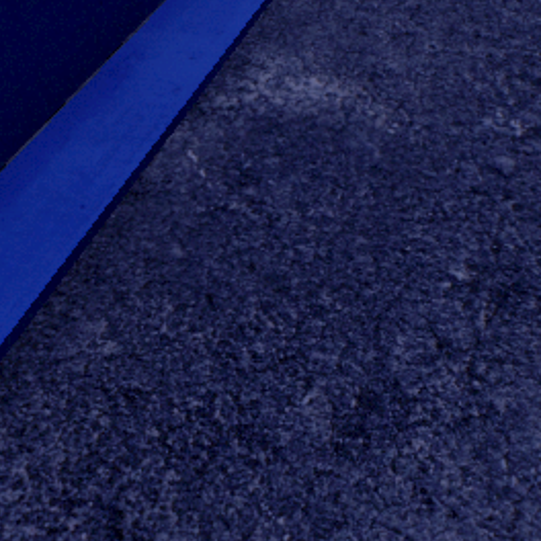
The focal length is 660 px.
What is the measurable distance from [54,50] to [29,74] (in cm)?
17

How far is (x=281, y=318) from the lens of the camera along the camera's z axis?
2.10m

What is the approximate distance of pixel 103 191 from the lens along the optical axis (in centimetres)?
256

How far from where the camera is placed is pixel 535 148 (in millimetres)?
2458

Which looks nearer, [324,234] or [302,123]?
[324,234]

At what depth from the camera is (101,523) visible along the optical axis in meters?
1.77

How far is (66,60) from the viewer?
2916mm

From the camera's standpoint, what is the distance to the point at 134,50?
126 inches

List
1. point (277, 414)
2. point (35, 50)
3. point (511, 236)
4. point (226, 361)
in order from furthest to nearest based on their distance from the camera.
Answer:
point (35, 50) → point (511, 236) → point (226, 361) → point (277, 414)

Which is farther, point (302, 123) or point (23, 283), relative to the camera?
point (302, 123)

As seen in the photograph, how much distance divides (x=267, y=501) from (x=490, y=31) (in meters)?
2.44

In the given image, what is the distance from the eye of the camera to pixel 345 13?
10.8ft

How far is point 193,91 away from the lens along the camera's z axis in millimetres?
2925

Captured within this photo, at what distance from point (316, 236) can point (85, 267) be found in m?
0.80

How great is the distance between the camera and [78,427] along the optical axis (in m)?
1.97

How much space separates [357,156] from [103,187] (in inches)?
38.2

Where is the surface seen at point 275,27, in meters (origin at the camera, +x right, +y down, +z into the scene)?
(0.05, -1.21, 3.29)

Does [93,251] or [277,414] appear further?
[93,251]

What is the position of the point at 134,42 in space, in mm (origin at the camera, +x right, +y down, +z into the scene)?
(-624, -1096, 3259)

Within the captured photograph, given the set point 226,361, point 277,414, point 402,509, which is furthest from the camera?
point 226,361

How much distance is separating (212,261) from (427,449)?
3.24ft

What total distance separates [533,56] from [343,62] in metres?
0.88

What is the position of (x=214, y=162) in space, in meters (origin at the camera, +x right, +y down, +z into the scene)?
(-0.20, -0.43, 2.66)
